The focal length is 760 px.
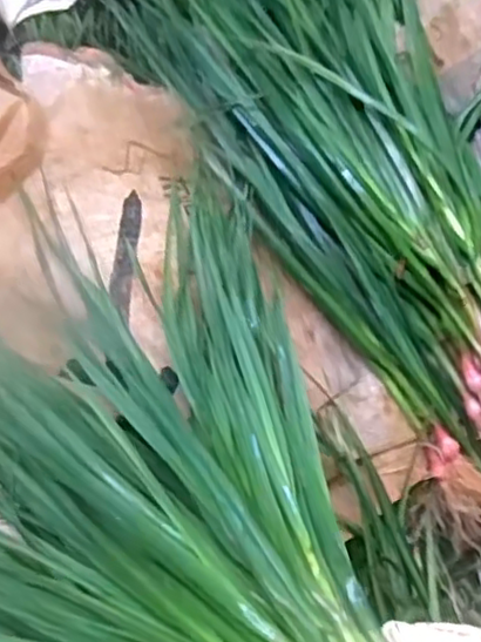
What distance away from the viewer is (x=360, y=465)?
0.619 metres

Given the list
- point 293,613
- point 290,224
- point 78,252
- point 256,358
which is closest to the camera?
point 293,613

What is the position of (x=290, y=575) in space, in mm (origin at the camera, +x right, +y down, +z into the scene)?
(27, 138, 399)

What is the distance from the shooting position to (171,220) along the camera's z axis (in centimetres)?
65.0

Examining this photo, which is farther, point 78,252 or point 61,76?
point 61,76

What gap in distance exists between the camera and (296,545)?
0.413 metres

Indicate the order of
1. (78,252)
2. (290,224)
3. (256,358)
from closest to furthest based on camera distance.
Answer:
(256,358)
(78,252)
(290,224)

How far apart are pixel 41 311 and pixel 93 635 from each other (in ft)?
0.886

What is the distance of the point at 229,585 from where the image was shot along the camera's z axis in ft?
1.330

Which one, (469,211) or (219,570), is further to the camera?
(469,211)

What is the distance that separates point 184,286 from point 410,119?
255 millimetres

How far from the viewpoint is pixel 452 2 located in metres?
0.718

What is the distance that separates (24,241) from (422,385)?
13.78 inches

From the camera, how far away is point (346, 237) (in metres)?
0.665

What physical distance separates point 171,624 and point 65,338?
26.6 centimetres

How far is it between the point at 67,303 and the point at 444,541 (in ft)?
1.367

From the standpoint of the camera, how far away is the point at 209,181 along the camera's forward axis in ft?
2.240

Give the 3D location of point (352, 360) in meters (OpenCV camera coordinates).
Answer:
(0.098, 0.035, 0.662)

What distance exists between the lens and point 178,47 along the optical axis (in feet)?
2.430

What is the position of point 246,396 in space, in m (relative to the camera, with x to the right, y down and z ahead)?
(0.004, 0.050, 0.497)

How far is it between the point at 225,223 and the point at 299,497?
294mm

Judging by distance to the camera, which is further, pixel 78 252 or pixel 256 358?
pixel 78 252

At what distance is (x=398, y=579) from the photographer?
0.569 metres
